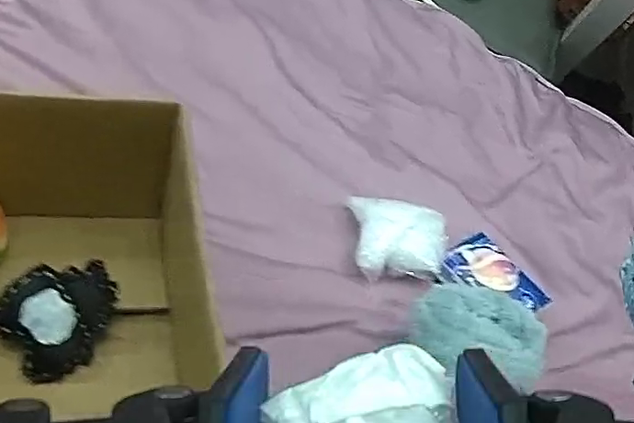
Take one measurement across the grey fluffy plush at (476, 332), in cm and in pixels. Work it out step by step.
True size ≈ 7.5 cm
Edges: (411, 315), (544, 350)
Size in the image = √((544 − 411)² + (350 − 315)²) = 138 px
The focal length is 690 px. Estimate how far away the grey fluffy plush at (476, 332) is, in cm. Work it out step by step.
Distance = focal length × true size ÷ size in the image = 690 × 7.5 ÷ 138 = 37.5 cm
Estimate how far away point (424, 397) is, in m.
0.133
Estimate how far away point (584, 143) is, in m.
0.622
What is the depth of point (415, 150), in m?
0.548
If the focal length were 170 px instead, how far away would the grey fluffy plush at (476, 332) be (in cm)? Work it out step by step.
Distance = focal length × true size ÷ size in the image = 170 × 7.5 ÷ 138 = 9.2 cm
